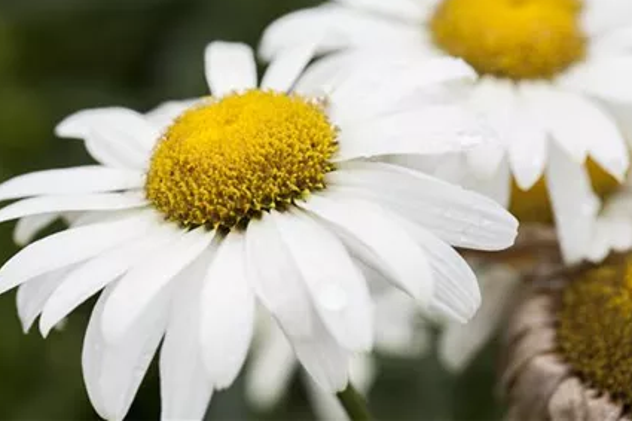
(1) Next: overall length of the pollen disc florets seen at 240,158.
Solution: 0.025 metres
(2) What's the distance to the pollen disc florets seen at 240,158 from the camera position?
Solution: 0.270 metres
